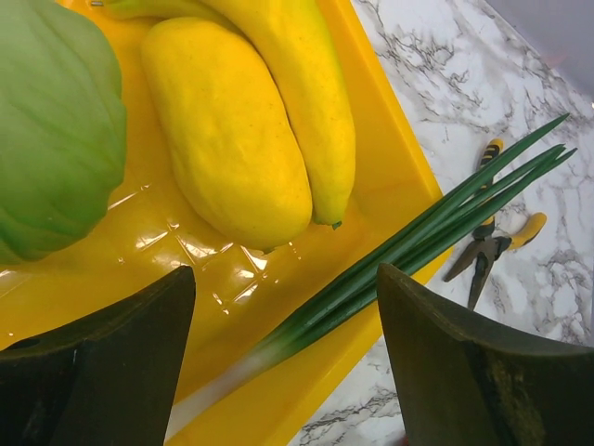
The surface at column 6, row 226 vs the surface at column 290, row 30: is the first one nearer the camera? (Y/N) Y
Which is nearer to the camera, would you say: the surface at column 235, row 240 or the surface at column 474, row 82? The surface at column 235, row 240
Identify whichever of the surface at column 307, row 39 and the surface at column 333, row 246 lies farther from the camera. The surface at column 333, row 246
